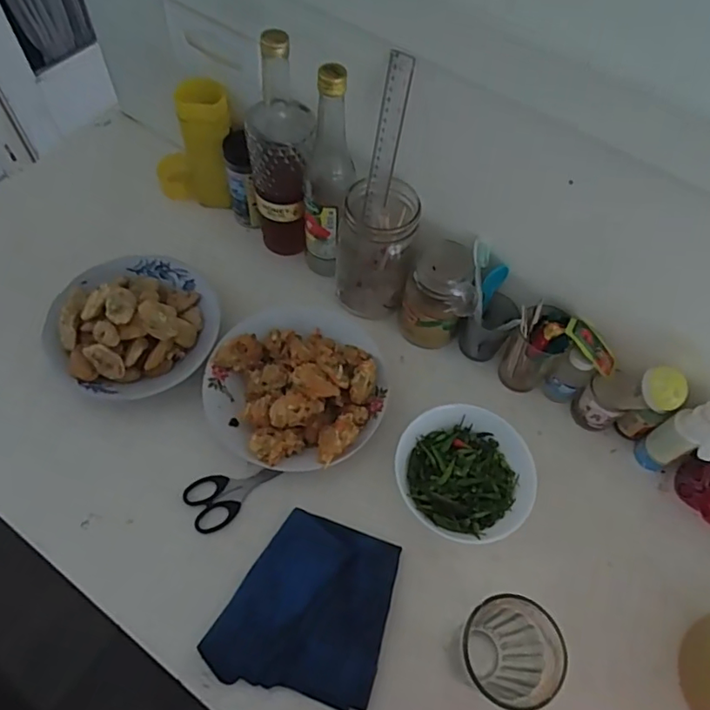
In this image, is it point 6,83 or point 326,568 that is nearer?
point 326,568

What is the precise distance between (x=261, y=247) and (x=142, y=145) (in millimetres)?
303

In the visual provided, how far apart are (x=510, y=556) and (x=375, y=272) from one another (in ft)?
1.15

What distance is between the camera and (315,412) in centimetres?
58.9

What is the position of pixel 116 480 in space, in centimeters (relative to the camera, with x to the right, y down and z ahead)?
(-25.6, 13.5, 59.2)

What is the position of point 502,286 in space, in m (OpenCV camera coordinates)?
(0.169, -0.078, 0.634)

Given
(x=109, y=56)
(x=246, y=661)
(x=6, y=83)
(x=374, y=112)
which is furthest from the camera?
(x=6, y=83)

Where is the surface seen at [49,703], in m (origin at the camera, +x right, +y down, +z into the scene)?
(-0.634, 0.722, 1.144)

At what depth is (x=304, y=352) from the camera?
613 millimetres

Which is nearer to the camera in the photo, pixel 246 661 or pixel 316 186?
pixel 246 661

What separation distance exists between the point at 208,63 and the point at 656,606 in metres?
0.77

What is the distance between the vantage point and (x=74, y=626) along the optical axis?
1212mm

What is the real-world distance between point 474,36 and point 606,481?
18.65 inches

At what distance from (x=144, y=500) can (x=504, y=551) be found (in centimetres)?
37.8

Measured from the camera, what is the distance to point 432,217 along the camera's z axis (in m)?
0.60

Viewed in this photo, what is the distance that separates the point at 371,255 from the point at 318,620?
399mm

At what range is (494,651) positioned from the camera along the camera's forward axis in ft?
1.72

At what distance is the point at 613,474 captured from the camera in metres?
0.62

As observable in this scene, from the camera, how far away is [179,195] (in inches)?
31.02

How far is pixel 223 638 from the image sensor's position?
51.1 cm

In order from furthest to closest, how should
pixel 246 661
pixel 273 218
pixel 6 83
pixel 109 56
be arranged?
pixel 6 83
pixel 109 56
pixel 273 218
pixel 246 661

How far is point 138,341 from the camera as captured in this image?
62.5 centimetres

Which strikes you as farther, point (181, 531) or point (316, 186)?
point (316, 186)
